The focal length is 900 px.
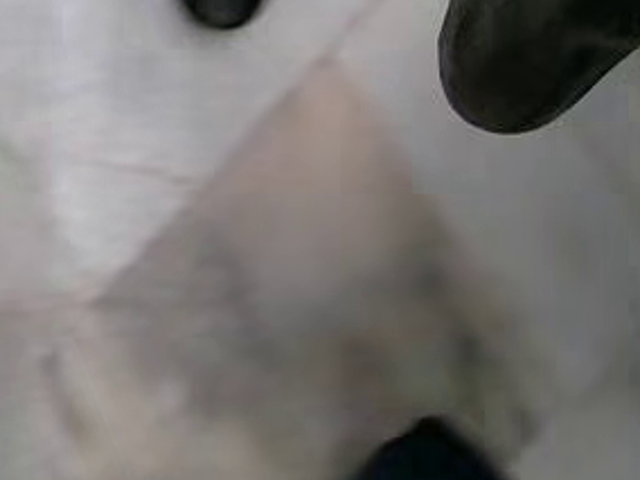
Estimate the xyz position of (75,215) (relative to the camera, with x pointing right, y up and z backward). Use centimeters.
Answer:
(-16.8, 1.6, -60.3)

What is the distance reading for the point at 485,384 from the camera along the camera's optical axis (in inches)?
27.05

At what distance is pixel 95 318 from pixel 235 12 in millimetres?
230

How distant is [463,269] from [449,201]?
5.0 centimetres

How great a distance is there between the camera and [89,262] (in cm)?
60.9

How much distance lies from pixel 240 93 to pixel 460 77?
0.526 metres

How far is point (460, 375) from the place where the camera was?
681 millimetres

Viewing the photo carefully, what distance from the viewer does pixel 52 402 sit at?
2.018ft

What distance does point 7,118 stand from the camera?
0.585 m

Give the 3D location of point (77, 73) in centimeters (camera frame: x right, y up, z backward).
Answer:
(-16.5, 11.3, -59.1)

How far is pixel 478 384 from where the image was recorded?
0.686 metres

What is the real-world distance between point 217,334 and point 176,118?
0.154 m

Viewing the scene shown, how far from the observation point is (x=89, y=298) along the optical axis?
2.009 ft

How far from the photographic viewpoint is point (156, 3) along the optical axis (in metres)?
0.597

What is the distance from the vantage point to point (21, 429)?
24.09 inches

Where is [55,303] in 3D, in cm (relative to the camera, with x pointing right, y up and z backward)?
(-18.3, -4.4, -60.7)

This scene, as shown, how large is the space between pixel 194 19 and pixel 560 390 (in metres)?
0.382

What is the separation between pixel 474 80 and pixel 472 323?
590 millimetres
